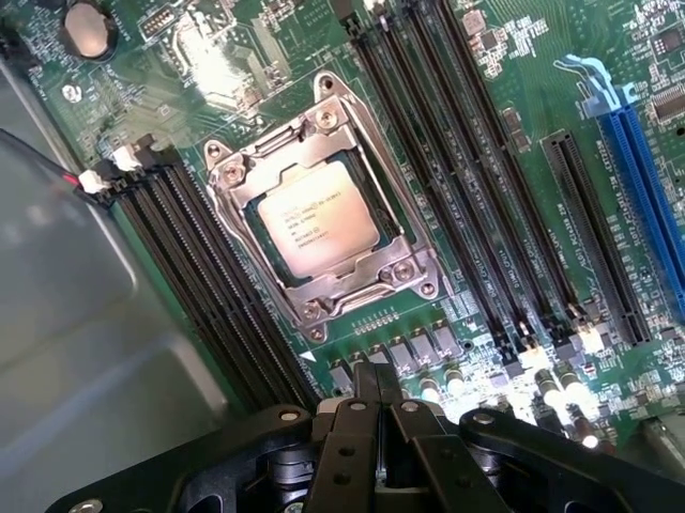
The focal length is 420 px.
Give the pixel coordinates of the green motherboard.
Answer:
(482, 310)

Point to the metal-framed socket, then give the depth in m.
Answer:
[322,310], 0.192 m

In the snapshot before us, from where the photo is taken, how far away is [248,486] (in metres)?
0.094

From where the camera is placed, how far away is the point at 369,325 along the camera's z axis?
0.195m

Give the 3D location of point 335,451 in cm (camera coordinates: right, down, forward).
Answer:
(-0.1, 3.8, 8.5)

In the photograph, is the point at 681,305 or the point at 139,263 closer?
the point at 681,305

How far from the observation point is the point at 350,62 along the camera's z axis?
16.5cm

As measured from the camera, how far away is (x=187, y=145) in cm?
18.6

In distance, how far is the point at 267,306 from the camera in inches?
8.00

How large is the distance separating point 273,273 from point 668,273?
6.20 inches

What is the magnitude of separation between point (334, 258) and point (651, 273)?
12.9 cm

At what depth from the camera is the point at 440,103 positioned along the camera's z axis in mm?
161

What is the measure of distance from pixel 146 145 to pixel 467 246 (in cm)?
14.8

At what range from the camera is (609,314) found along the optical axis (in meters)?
0.174

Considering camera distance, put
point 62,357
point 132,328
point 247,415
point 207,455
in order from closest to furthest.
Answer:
point 207,455
point 62,357
point 132,328
point 247,415

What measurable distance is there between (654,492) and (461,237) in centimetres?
11.2

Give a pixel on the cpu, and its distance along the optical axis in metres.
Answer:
(313, 217), 0.177 metres

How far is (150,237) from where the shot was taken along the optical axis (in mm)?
197

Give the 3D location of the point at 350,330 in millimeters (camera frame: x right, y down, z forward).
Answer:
(4, 32, 198)

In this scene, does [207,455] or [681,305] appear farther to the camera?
[681,305]
